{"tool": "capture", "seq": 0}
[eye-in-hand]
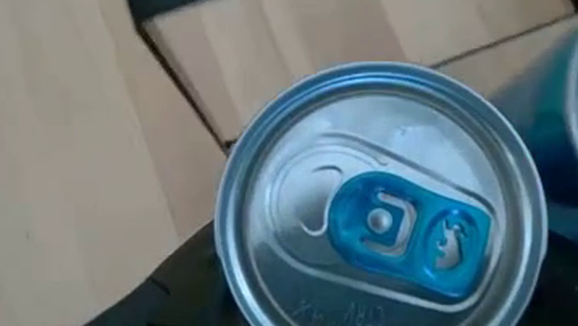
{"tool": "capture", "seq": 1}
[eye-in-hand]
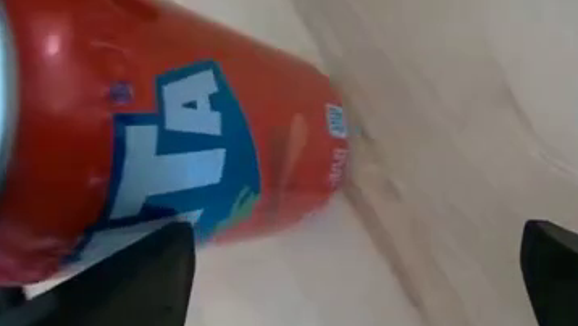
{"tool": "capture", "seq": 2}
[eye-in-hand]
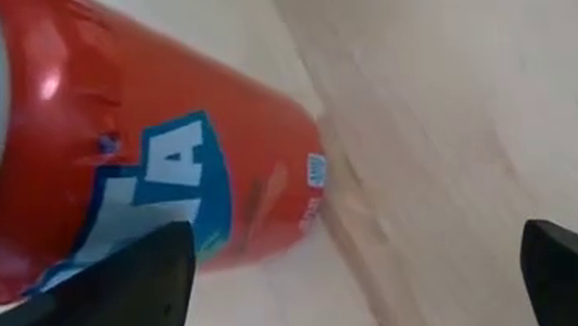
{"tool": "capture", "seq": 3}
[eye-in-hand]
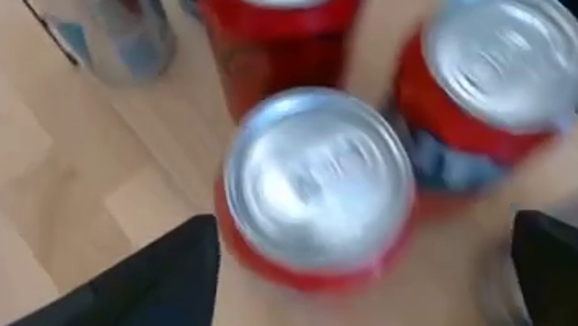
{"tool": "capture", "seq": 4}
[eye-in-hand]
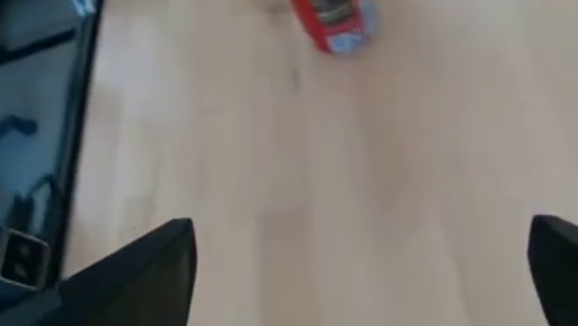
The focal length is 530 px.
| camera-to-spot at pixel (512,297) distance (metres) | 0.322 |
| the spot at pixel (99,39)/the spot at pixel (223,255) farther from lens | spot at pixel (99,39) |
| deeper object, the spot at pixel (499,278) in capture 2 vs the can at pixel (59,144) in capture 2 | spot at pixel (499,278) in capture 2 |
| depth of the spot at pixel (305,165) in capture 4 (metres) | 0.422 |
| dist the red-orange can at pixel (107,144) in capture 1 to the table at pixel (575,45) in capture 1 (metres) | 0.134 |
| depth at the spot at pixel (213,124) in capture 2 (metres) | 0.112 |
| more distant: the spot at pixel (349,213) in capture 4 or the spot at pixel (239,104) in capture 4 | spot at pixel (239,104) in capture 4 |
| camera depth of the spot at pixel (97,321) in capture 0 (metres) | 0.067 |
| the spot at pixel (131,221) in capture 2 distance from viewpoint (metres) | 0.094 |
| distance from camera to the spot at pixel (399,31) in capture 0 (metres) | 0.275 |
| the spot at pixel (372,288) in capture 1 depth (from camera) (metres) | 0.179 |
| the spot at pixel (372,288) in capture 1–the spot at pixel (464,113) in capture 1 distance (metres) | 0.066 |
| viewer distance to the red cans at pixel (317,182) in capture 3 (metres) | 0.149 |
